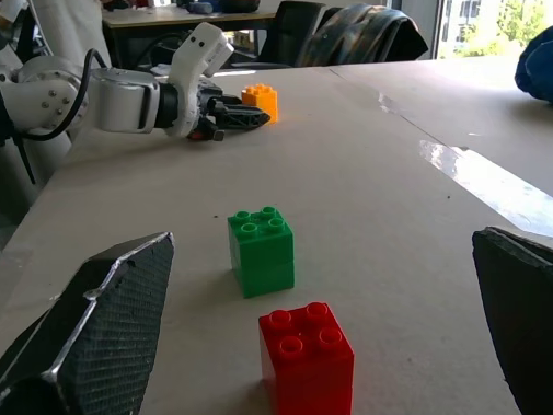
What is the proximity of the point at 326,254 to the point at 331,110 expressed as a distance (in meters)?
0.32

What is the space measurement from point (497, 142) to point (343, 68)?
1.394ft

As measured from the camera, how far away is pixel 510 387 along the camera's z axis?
82 mm

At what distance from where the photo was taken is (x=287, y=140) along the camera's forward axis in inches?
18.25

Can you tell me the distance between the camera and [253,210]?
0.33 metres

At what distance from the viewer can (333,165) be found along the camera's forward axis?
1.307 ft

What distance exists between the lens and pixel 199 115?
450mm

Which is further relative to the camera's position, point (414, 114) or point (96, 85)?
point (414, 114)

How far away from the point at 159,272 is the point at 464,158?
0.37 m

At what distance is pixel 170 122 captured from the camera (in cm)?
43.9

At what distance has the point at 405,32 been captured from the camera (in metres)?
1.01

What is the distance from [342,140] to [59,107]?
27.4 centimetres

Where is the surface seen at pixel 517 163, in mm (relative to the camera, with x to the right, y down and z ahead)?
(219, -40, 383)

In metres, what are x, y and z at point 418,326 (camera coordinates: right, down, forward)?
(0.073, 0.061, 0.219)

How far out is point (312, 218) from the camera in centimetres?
31.7

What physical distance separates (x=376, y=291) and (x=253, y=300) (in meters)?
0.07

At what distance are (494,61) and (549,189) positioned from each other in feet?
1.85

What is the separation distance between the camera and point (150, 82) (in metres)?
0.42

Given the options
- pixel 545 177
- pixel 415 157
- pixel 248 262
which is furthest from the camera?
pixel 415 157

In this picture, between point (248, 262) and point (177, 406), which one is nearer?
point (177, 406)

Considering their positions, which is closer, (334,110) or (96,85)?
(96,85)

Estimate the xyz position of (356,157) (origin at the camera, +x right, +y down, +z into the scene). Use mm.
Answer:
(77, -48, 415)

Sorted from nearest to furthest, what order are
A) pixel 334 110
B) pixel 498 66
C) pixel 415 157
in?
pixel 415 157, pixel 334 110, pixel 498 66
